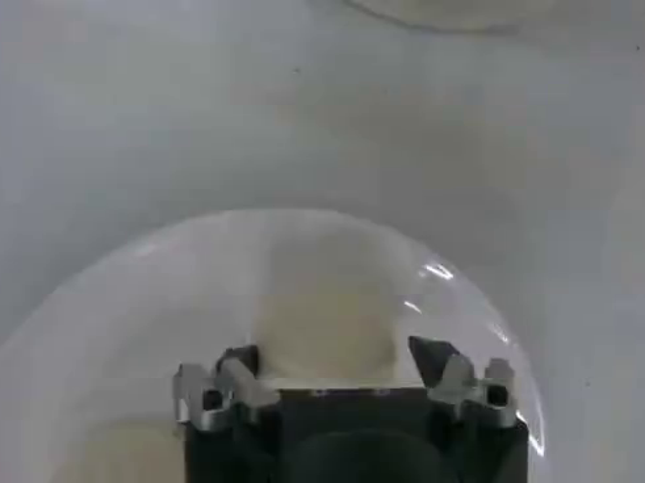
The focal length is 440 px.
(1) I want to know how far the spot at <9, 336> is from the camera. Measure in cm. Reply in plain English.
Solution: The spot at <9, 336> has a depth from the camera of 20.7cm.
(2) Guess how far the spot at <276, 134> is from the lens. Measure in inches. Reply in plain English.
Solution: Seen from the camera, the spot at <276, 134> lies at a depth of 9.3in.
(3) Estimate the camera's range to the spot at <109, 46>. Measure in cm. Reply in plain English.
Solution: The camera sees the spot at <109, 46> at a depth of 22.0cm.
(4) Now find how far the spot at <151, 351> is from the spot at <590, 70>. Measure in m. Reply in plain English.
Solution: A straight line from the spot at <590, 70> to the spot at <151, 351> would be 0.306m long.
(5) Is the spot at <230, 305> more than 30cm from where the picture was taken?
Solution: no
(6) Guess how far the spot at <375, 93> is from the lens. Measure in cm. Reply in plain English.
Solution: From the lens, the spot at <375, 93> is about 24.7cm away.
